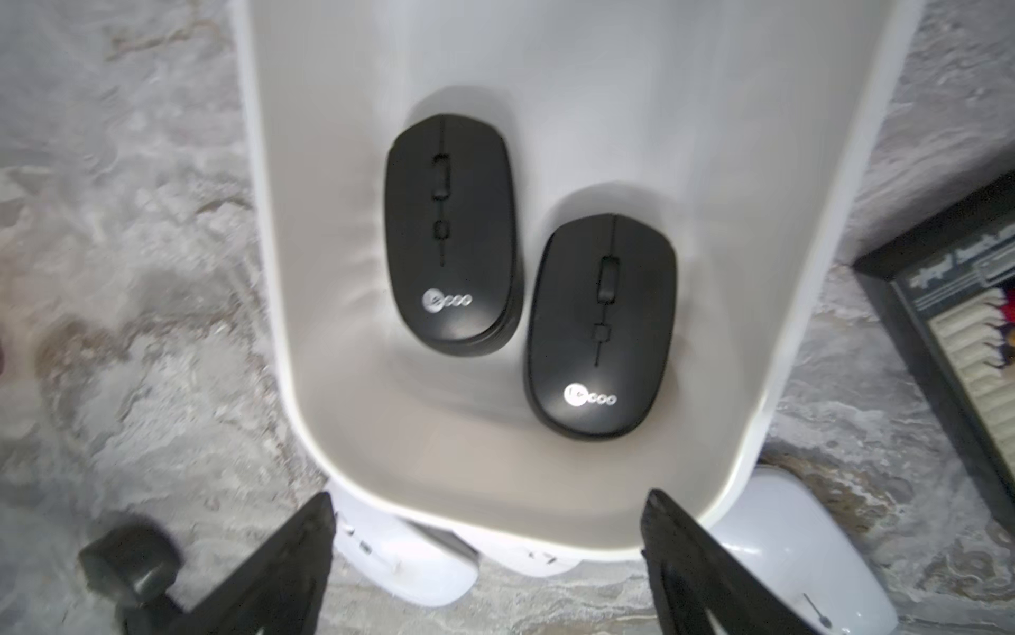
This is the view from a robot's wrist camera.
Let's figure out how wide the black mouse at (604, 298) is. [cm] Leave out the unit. 5.7
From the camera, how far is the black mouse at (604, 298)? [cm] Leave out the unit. 14.2
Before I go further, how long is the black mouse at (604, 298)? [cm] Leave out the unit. 8.9
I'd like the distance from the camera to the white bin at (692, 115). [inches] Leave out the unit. 5.6
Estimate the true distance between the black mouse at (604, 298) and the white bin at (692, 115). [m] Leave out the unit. 0.078
